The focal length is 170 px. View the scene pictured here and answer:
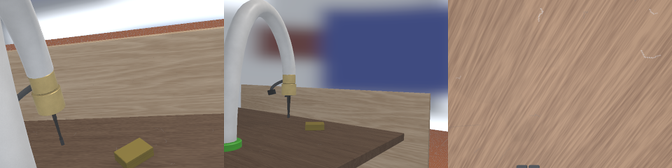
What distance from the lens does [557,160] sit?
142 mm

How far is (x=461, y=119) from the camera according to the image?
127 millimetres

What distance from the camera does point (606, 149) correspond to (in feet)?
0.474

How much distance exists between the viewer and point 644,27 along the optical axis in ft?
0.419

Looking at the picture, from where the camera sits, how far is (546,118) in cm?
13.4

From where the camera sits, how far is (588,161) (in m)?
0.145

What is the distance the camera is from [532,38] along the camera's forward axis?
4.76 inches
